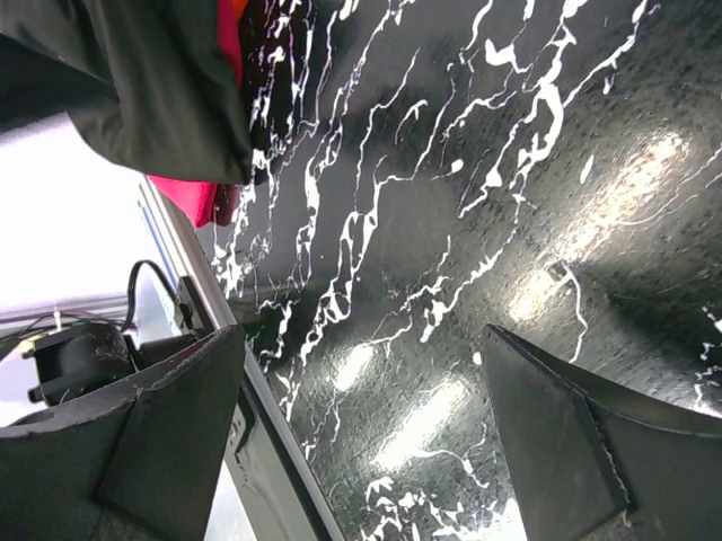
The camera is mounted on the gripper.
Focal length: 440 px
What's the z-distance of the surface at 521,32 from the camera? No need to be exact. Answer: In camera coordinates, the surface at 521,32 has a depth of 17 cm.
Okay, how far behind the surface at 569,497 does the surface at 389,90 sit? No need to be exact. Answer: Behind the surface at 569,497, at a greater camera distance, sits the surface at 389,90, by 14 cm.
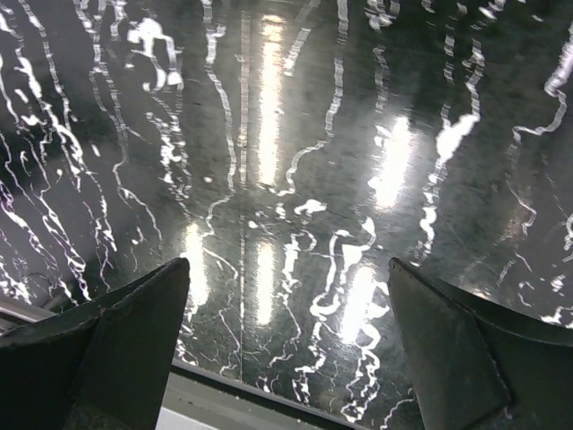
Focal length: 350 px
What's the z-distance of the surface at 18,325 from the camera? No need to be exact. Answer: In camera coordinates, the surface at 18,325 has a depth of 54 cm.
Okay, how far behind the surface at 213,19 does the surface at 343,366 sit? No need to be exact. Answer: Behind the surface at 213,19, at a greater camera distance, sits the surface at 343,366, by 15 cm.
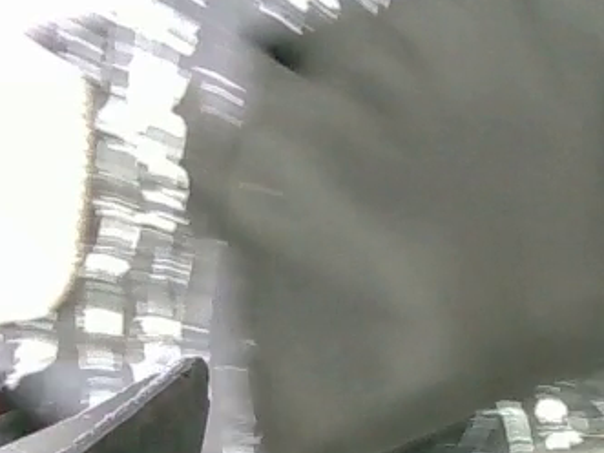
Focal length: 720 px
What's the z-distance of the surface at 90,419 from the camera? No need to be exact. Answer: In camera coordinates, the surface at 90,419 has a depth of 11 cm.
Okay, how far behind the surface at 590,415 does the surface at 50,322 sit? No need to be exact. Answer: Behind the surface at 590,415, at a greater camera distance, sits the surface at 50,322, by 31 cm.
